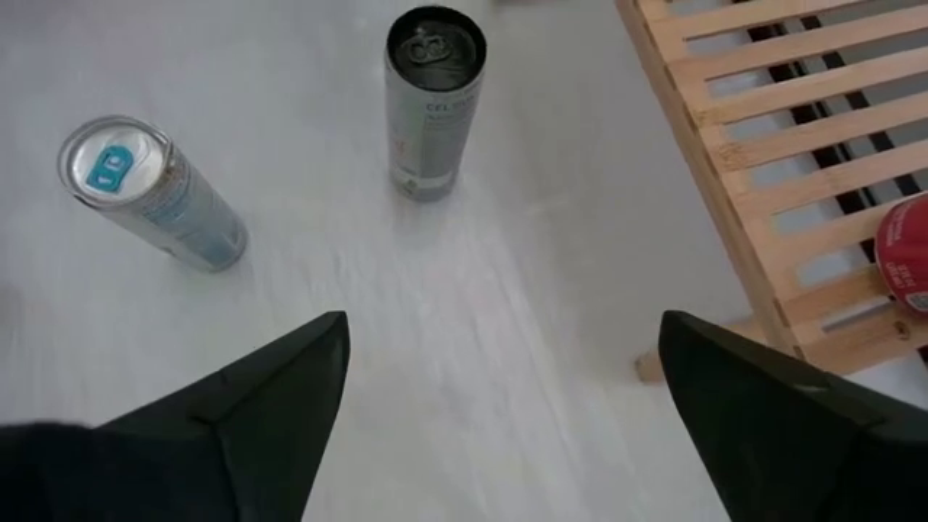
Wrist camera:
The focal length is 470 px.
From the camera's view, does putting your hand on the left side of the grey can near (126, 173) and pushing move the grey can near (126, 173) toward the red can near (904, 226)? Return JSON.
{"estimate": "yes"}

Would a small move of the gripper to the camera's right take it farther from the red can near (904, 226)? Return JSON.
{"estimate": "no"}

